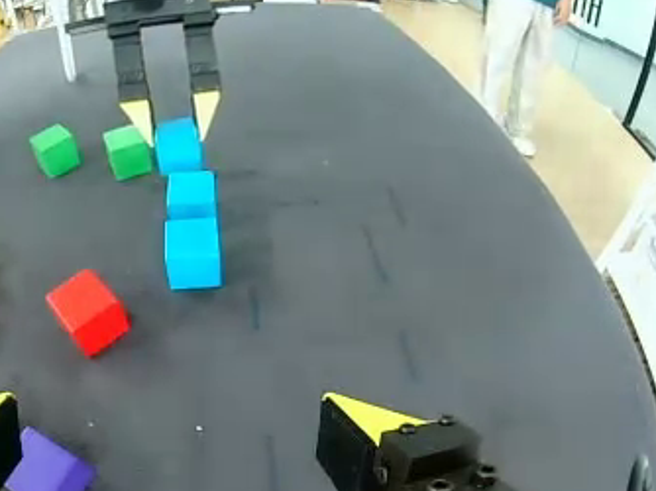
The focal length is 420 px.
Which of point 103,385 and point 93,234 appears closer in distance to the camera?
point 103,385

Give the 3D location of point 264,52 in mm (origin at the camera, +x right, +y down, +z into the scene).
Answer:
(-66, -244, 483)

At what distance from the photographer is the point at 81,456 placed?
0.154 meters

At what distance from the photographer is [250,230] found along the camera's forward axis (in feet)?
0.892

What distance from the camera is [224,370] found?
20.3 cm

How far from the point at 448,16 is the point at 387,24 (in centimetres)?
359.6

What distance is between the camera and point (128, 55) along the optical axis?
9.73 inches

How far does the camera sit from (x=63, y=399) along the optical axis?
171 millimetres

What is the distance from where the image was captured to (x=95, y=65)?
0.434m

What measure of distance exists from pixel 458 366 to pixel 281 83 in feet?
1.093

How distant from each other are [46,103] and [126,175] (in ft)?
0.660

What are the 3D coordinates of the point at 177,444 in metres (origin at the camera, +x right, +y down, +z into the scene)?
(-0.065, 0.095, 0.171)

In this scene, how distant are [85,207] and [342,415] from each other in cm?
25.8

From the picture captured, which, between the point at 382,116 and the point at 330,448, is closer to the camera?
the point at 330,448

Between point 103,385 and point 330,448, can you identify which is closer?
point 330,448

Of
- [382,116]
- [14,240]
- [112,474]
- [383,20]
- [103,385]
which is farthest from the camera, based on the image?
[383,20]

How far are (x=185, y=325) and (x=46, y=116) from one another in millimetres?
306

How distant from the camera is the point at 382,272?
265 millimetres

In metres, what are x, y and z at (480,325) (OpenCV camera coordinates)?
(0.099, 0.047, 0.248)

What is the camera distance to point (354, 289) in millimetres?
252

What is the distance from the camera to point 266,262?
256 millimetres

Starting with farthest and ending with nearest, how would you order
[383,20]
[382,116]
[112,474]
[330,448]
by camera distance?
[383,20], [382,116], [112,474], [330,448]

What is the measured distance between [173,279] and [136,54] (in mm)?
165
